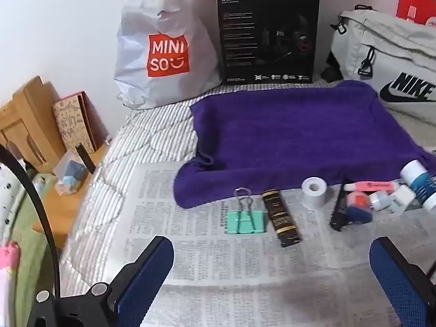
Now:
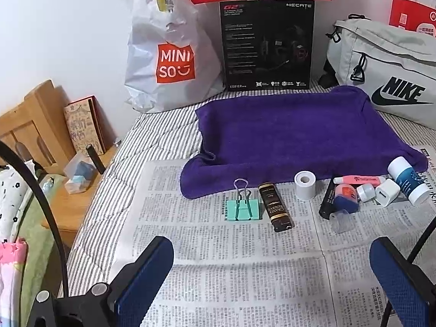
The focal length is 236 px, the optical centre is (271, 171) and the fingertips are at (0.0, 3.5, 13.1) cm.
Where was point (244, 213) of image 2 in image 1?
[246, 226]
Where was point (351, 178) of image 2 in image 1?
[363, 185]
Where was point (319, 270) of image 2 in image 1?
[333, 291]
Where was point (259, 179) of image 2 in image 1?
[262, 186]
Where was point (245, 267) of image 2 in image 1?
[250, 290]
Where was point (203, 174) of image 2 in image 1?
[199, 180]
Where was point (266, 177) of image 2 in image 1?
[269, 183]
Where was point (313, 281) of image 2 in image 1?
[327, 304]
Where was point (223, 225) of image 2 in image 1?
[223, 239]
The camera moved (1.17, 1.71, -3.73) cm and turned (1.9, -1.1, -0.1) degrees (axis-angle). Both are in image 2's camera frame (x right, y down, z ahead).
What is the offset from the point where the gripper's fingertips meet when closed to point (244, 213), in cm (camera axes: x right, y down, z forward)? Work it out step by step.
Same point in image 1: (246, 226)
Lens distortion: small
With the camera's turn undone = (246, 226) rotated by (-1.9, 1.1, 0.1) degrees = (250, 234)
Disparity in y = 234 - 213 = 21 px
Pixels from centre = 234 - 171 = 63 px
Depth = (focal length * move down - pixels from centre * move ahead) / disparity = (236 * 1.71 - 63 * (-3.73)) / 21 = (403.56 - (-234.99)) / 21 = 638.55 / 21 = 30.4 cm
Right of the camera ~ -3.6 cm
Down from the camera ~ 5.6 cm
Offset = (right, down, depth) - fingertips = (-3.6, 5.6, 30.4) - (0.0, 3.5, 13.1) = (-3.6, 2.1, 17.3) cm
Between the fingers? no
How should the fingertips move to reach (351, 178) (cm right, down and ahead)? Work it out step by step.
Same point in image 1: (363, 185)
Lens distortion: too large to triangulate
Estimated depth ~ 32.6 cm
Right of the camera ~ 11.5 cm
Down from the camera ~ 1.1 cm
Offset = (right, down, depth) - fingertips = (11.5, 1.1, 32.6) - (0.0, 3.5, 13.1) = (11.5, -2.4, 19.5) cm
Between the fingers? no
